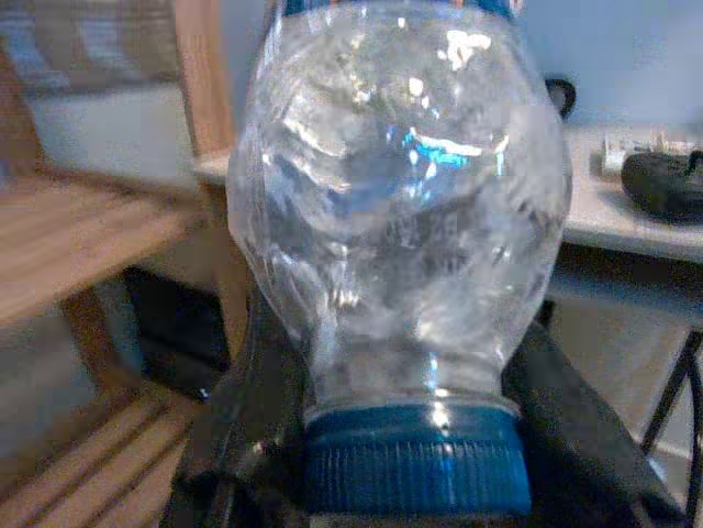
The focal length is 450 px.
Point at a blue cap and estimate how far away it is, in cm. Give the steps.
Location: (365, 475)
Endpoints: (305, 458), (522, 458)
Size in pixels = 522 - 305 = 217 px
True size ≈ 2.9 cm
Depth = focal length · true size / size in pixels = 450 · 2.9 / 217 = 6.0 cm
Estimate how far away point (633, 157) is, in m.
0.384
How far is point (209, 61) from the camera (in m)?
0.513
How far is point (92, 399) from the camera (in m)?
0.937
